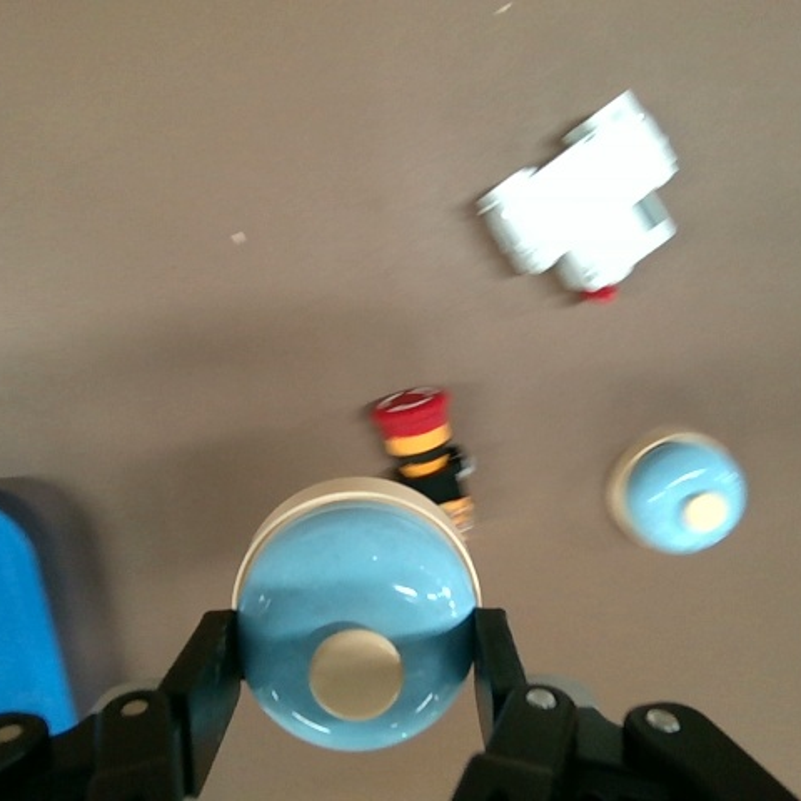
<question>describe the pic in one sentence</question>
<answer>A black two-fingered gripper holds a shiny light blue domed object with a cream rim and knob above a brownish surface, with a similar domed object, a white plastic part, a red-topped button-like part and a bright blue object also in view.</answer>
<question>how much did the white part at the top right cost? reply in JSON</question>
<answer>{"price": null, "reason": "can't tell the price from a photo"}</answer>
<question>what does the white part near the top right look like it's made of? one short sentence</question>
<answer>It looks like molded plastic.</answer>
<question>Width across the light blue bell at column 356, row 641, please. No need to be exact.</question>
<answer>Approximately 5cm.</answer>
